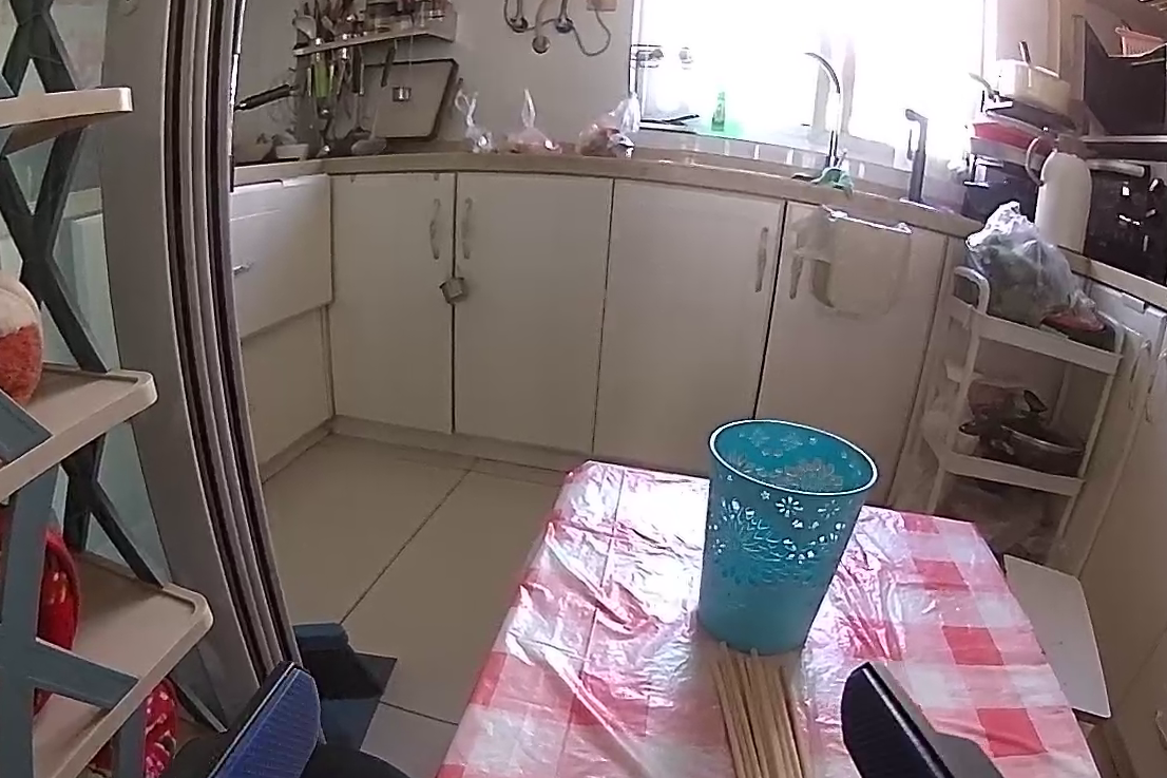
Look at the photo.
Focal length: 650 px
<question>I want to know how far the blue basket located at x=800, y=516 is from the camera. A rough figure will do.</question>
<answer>43 centimetres</answer>
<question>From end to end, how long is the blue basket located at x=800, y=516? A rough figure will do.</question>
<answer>19 centimetres</answer>
